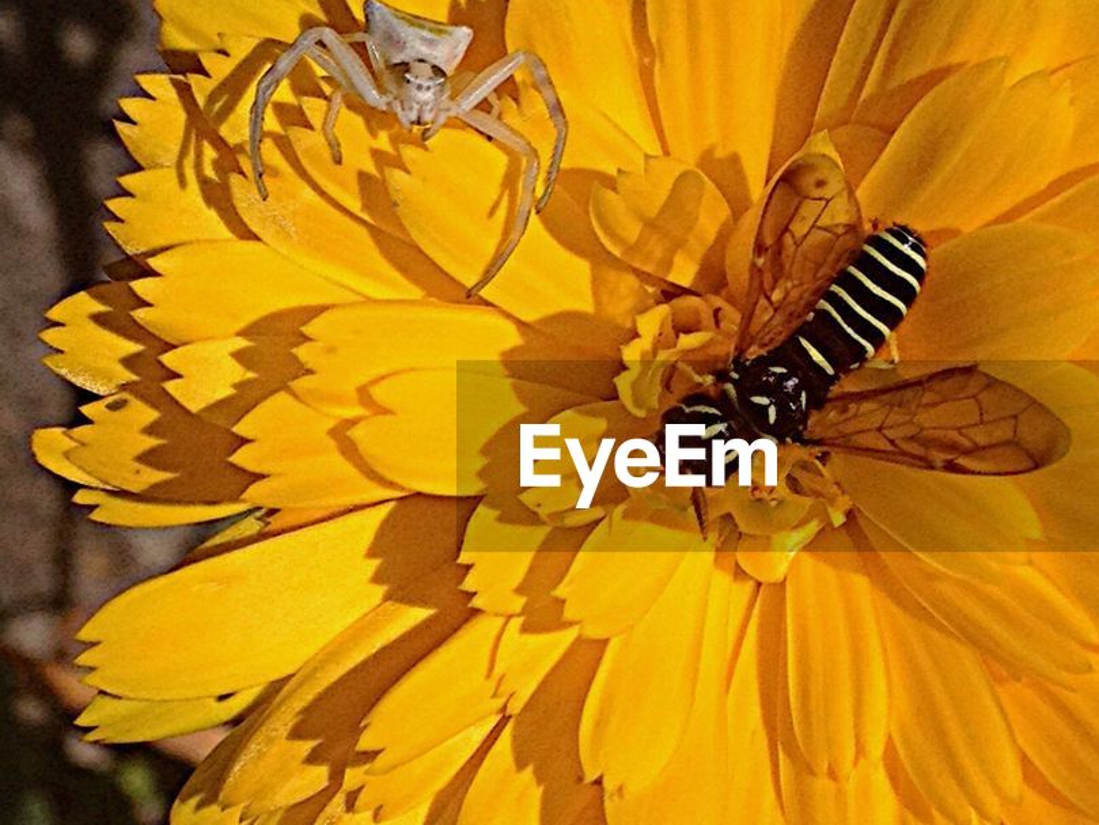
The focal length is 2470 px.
**Tell me the distance from the viewpoint to the striped insect. Use metres.**
0.11

**What distance separates the white crab spider from the camera? Use metres.**
0.10

**Would you say the spot at pixel (886,745) sits under 0.2 m away from the camera? Return a boolean.**
True

**I want to know how far the spot at pixel (868,320) is from the camera. Use metres.**
0.11

**Now find how far the striped insect at pixel (844,336) is from the white crab spider at pixel (420,94). Use metres.**
0.02

**How much is the distance from the spot at pixel (886,745) to the spot at pixel (184,598)? Use metres.**
0.03

